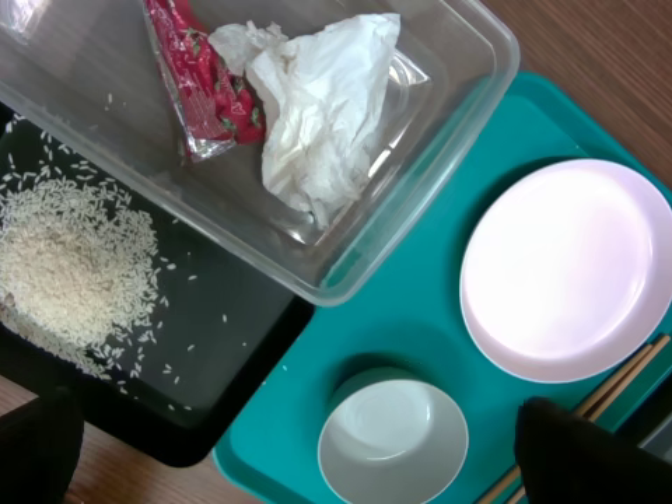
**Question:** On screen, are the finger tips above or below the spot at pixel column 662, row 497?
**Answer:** above

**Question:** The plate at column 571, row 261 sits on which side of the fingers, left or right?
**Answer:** right

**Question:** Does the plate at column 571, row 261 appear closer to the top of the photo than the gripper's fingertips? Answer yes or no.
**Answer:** yes

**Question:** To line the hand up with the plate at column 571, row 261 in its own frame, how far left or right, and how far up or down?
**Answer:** 229 mm to the right, then 102 mm down

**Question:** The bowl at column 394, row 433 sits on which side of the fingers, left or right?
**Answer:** right

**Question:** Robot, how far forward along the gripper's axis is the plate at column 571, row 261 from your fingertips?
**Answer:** 271 mm

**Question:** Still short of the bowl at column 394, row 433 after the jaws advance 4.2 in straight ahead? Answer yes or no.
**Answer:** yes

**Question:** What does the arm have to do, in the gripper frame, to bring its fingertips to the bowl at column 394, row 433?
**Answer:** 83 mm to the right, then 252 mm down, then 224 mm forward

